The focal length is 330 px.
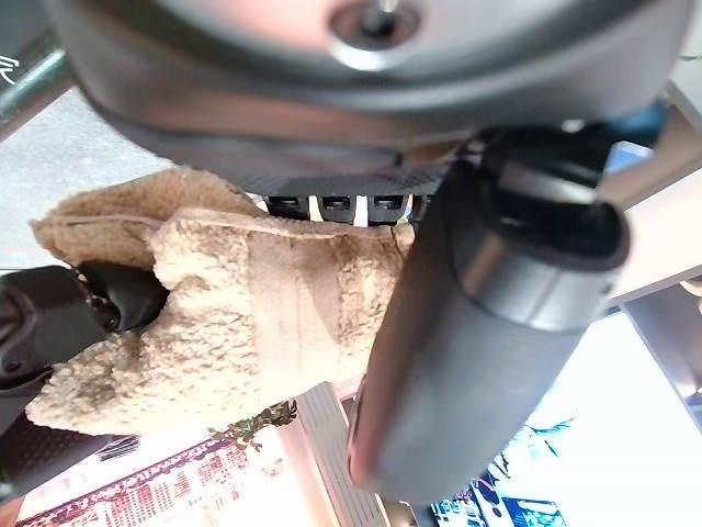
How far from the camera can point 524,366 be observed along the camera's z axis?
55 mm

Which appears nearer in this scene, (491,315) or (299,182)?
(491,315)

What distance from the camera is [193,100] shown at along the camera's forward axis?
5.1cm

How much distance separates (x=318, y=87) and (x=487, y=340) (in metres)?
0.046

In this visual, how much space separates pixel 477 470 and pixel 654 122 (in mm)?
72

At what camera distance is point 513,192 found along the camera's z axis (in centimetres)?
5.3

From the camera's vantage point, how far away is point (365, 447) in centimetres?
8.3

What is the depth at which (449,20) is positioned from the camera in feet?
0.133

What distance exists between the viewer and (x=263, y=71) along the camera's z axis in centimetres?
4.6

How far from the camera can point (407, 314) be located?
63mm

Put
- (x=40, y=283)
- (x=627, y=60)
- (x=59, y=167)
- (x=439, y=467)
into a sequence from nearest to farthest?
1. (x=627, y=60)
2. (x=439, y=467)
3. (x=40, y=283)
4. (x=59, y=167)

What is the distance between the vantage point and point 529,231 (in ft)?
0.167

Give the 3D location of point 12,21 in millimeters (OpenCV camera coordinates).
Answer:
(-218, -157, 195)

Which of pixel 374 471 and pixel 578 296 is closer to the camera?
pixel 578 296

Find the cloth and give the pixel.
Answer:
(231, 318)

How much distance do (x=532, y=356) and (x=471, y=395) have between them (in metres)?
0.013

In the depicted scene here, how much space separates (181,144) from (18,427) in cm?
12.9

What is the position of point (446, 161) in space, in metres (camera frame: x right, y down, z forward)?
(0.015, -0.022, 0.063)
